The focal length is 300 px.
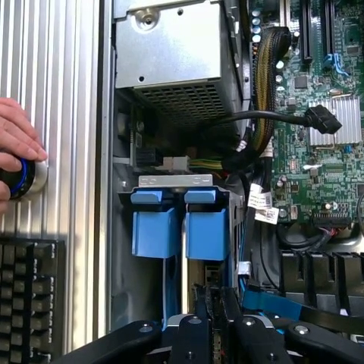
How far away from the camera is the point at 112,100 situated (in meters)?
0.18

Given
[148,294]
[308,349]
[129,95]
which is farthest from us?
[148,294]

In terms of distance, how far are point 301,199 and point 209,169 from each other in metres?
0.11

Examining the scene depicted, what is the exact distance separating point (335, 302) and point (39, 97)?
1.329 ft

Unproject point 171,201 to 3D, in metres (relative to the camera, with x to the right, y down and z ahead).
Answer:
(-0.006, 0.012, 0.179)

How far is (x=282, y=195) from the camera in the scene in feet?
0.94

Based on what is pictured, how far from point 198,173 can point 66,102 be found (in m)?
0.24

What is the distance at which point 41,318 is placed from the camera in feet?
1.09

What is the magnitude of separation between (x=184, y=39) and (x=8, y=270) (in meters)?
0.33

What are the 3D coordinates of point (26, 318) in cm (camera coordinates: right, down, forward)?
(-17.5, 15.3, 33.5)

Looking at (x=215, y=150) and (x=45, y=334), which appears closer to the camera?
(x=215, y=150)

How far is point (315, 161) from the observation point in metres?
0.28

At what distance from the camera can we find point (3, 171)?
0.34m

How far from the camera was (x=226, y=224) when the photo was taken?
16.5cm

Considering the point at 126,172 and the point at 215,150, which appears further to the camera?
the point at 215,150

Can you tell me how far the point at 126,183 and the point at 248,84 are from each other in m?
0.19

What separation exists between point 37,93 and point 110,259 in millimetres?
320

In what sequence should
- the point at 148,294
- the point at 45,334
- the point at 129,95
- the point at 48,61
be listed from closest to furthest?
the point at 129,95, the point at 148,294, the point at 45,334, the point at 48,61

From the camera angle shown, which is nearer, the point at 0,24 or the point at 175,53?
the point at 175,53

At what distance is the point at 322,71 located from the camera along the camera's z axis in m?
0.29

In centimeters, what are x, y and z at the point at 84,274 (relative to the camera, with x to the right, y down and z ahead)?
(-11.8, 11.1, 36.0)

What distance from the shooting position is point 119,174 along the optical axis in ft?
0.62

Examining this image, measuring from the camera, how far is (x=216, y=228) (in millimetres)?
165
